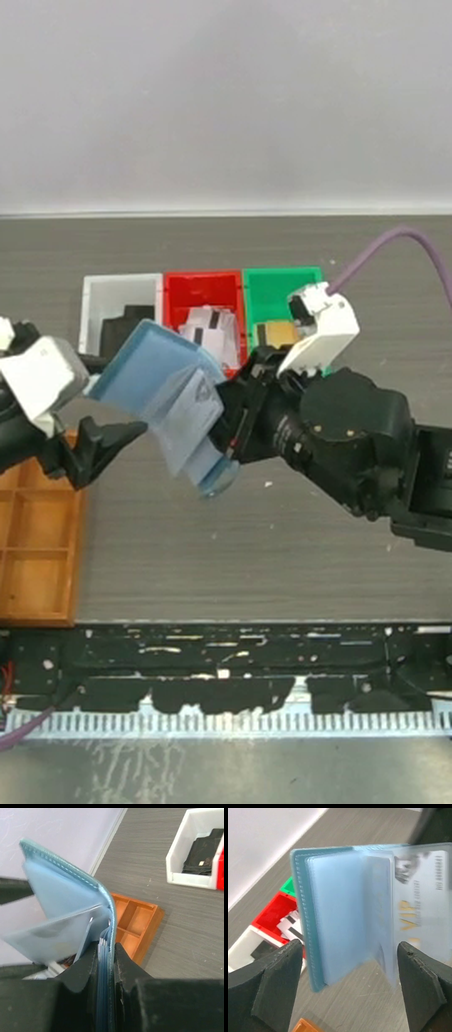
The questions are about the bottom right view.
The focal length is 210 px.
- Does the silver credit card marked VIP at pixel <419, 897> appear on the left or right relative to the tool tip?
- Right.
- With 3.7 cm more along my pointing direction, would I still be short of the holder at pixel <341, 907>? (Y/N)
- N.
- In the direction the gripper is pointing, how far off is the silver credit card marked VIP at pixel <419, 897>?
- Approximately 31 mm.
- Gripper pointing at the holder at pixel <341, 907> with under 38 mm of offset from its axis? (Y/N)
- Y.
